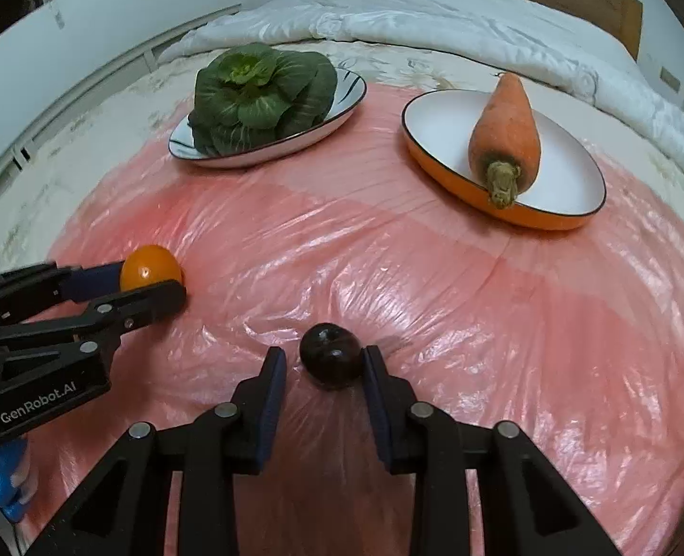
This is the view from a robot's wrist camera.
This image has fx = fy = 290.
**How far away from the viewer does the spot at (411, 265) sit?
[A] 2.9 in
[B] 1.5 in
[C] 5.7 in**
C

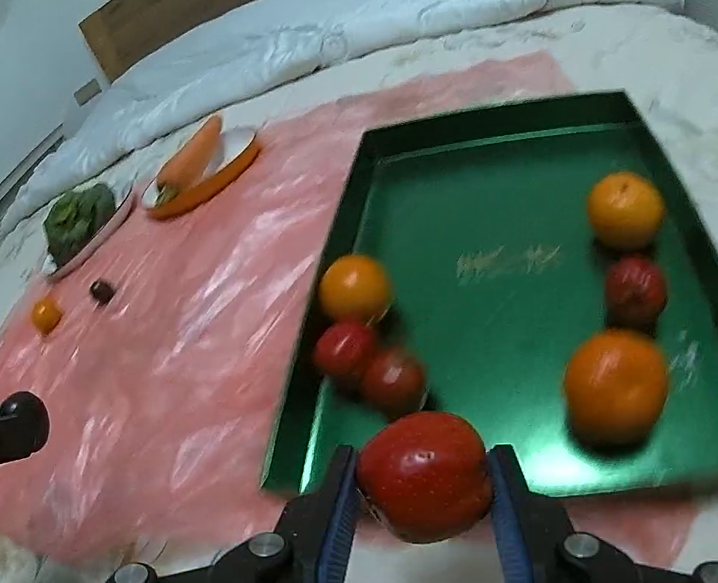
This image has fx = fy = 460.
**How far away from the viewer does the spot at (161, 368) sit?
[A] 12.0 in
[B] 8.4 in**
A

